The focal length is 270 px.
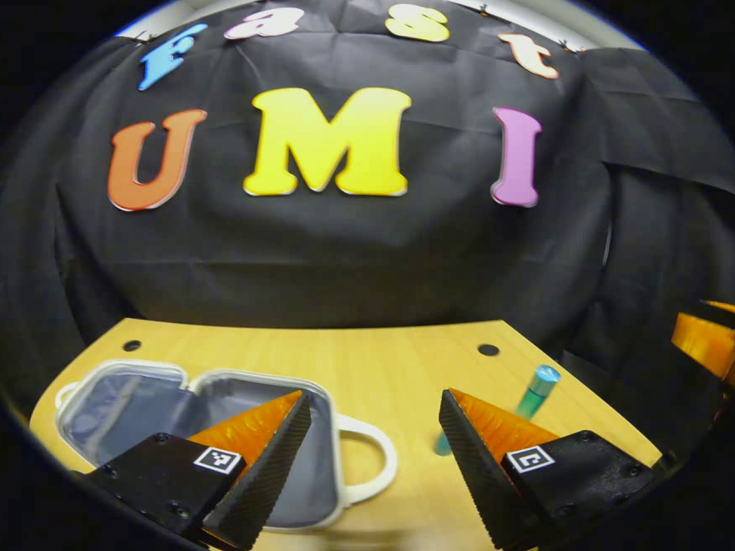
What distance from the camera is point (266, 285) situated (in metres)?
0.571

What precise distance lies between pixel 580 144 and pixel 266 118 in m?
0.856

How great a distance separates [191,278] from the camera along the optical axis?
54.3 cm

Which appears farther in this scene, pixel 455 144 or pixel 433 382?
pixel 455 144

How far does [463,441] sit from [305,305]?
540mm

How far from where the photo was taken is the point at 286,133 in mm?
472

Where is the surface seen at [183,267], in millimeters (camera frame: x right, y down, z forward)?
(-448, -25, 533)

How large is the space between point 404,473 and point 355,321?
421 mm

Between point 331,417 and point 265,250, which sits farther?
point 265,250

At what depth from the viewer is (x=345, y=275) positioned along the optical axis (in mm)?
583

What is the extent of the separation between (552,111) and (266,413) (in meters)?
0.921

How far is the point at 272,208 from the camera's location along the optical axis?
52.1 cm

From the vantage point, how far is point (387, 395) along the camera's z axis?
0.399 metres

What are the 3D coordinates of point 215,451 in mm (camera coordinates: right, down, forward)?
(-56, 71, 63)

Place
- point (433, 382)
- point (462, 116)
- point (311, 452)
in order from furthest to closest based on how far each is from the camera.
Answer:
point (462, 116) > point (433, 382) > point (311, 452)

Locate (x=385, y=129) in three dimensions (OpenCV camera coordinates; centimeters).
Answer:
(3.4, -35.4, 48.8)

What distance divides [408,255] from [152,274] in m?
0.656

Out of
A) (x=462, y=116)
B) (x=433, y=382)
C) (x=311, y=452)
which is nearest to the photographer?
(x=311, y=452)

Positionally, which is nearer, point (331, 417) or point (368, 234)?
point (331, 417)

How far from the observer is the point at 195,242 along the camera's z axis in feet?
1.708

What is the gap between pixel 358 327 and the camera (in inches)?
24.88

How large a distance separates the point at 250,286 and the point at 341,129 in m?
0.439

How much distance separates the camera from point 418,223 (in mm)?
560
